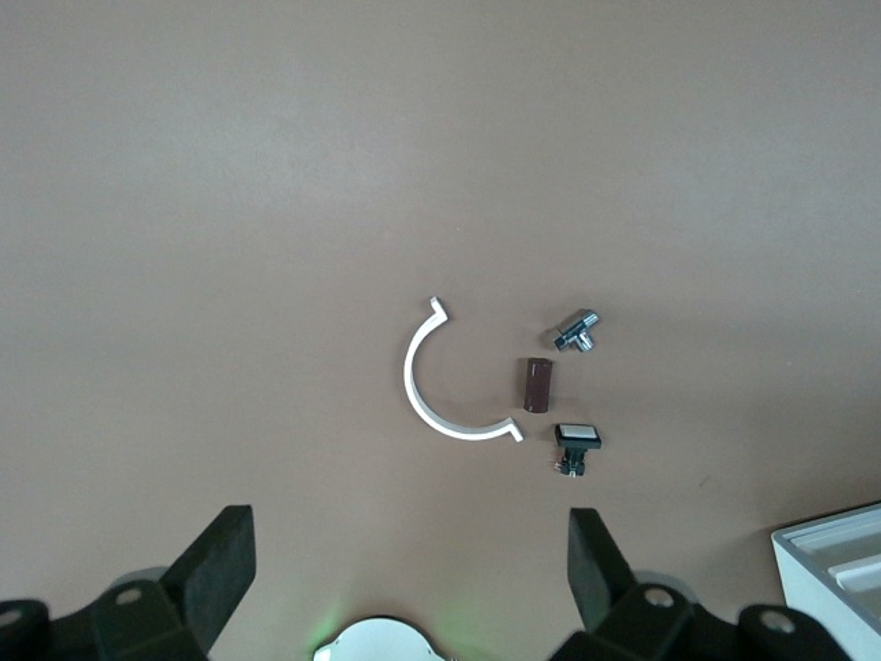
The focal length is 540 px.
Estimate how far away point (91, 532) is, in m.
0.706
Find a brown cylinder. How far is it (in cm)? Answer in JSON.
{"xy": [537, 400], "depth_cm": 62.5}
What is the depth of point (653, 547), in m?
0.690
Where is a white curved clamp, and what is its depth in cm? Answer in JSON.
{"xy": [503, 427], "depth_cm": 63.9}
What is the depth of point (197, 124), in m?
0.596
